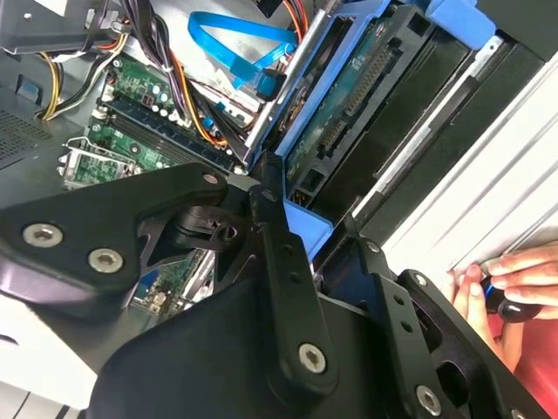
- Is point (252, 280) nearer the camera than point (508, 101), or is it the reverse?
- Point (252, 280).
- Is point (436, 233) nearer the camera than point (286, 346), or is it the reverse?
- Point (286, 346).
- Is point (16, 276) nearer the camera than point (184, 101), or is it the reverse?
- Point (16, 276).
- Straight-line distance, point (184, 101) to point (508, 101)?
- 23.1 cm.
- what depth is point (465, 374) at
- 9.6 cm.
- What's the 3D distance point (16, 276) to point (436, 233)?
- 42.3 cm.
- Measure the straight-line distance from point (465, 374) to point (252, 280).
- 6.6 cm.
